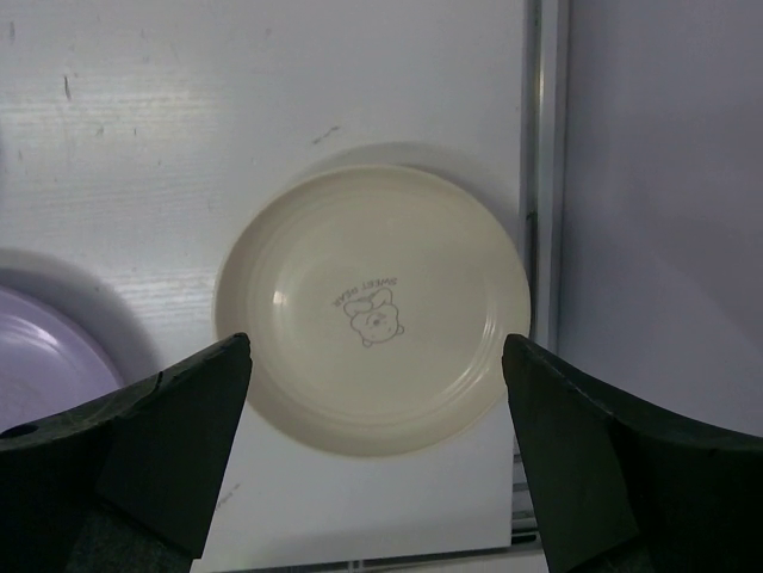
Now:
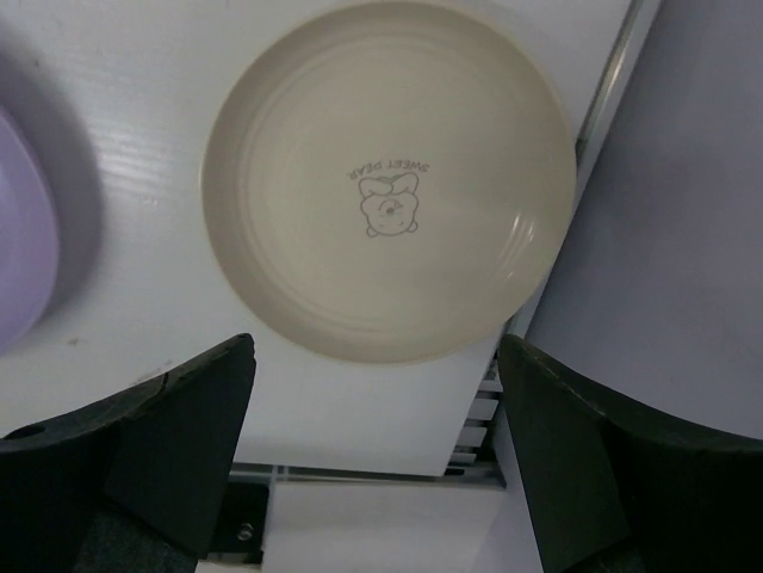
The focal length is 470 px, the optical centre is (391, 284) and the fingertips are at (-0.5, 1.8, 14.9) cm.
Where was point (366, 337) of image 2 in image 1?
[387, 431]
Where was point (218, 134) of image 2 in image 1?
[225, 285]
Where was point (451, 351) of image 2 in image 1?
[467, 427]
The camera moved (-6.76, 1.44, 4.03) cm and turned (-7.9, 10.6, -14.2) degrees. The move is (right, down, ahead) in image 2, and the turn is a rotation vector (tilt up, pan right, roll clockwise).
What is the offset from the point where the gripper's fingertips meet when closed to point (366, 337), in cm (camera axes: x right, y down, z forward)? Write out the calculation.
Same point in image 1: (387, 431)
Lens distortion: small
Without the rotation = (387, 431) rotated by (7.9, -10.6, 14.2) degrees = (273, 350)
Shift in x = 273 - 366 = -93 px
Pixels from centre = 273 - 391 = -118 px
Depth = (focal length * move right - pixels from centre * move ahead) / shift = (470 * (-6.76) - (-118) * 4.03) / (-93) = (-3177.2 - (-475.54)) / (-93) = -2701.66 / (-93) = 29.1 cm
Right of the camera = (x - centre x) * depth / focal length = (366 - 391) * 29.1 / 470 = -1.5 cm
Down from the camera = (y - centre y) * depth / focal length = (337 - 284) * 29.1 / 470 = 3.3 cm
From the fingertips = (right, down, depth) - fingertips = (-1.5, 3.3, 29.1) - (-0.5, 1.8, 14.9) = (-1.0, 1.5, 14.2) cm
Is that point where the fingertips would close? no
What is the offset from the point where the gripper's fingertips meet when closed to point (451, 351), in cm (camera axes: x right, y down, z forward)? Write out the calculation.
Same point in image 1: (467, 427)
Lens distortion: small
Without the rotation = (467, 427) rotated by (7.9, -10.6, 14.2) degrees = (351, 361)
Shift in x = 351 - 451 = -100 px
Pixels from centre = 351 - 391 = -40 px
Depth = (focal length * move right - pixels from centre * move ahead) / shift = (470 * (-6.76) - (-40) * 4.03) / (-100) = (-3177.2 - (-161.2)) / (-100) = -3016 / (-100) = 30.2 cm
Right of the camera = (x - centre x) * depth / focal length = (451 - 391) * 30.2 / 470 = 3.9 cm
Down from the camera = (y - centre y) * depth / focal length = (351 - 284) * 30.2 / 470 = 4.3 cm
From the fingertips = (right, down, depth) - fingertips = (3.9, 4.3, 30.2) - (-0.5, 1.8, 14.9) = (4.4, 2.5, 15.3) cm
Is that point where the fingertips would close? no
